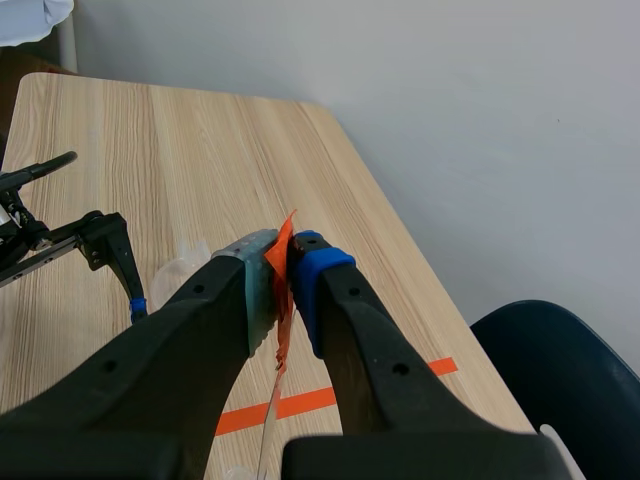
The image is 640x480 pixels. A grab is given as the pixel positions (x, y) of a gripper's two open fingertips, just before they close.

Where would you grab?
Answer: [[254, 415], [285, 423]]

